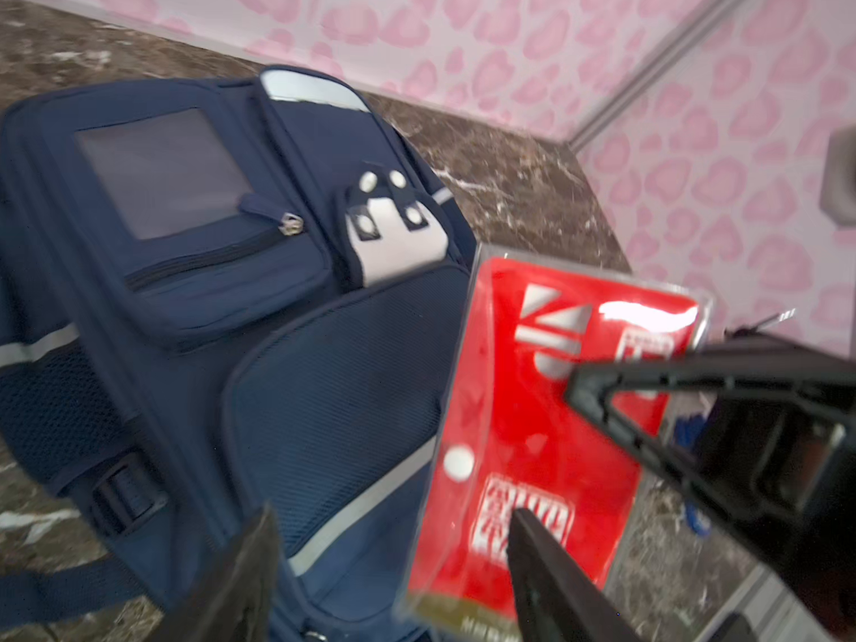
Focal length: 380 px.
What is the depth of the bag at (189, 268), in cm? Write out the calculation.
Real size ≈ 31.3 cm
Opposite edges: (145, 592), (215, 80)
Apparent size = √((215 - 145)² + (592 - 80)²) = 517 px
Depth = focal length × real size / apparent size = 380 × 31.3 / 517 = 23.0 cm
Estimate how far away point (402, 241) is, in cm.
30.7
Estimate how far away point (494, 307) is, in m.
0.153
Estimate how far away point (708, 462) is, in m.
0.145
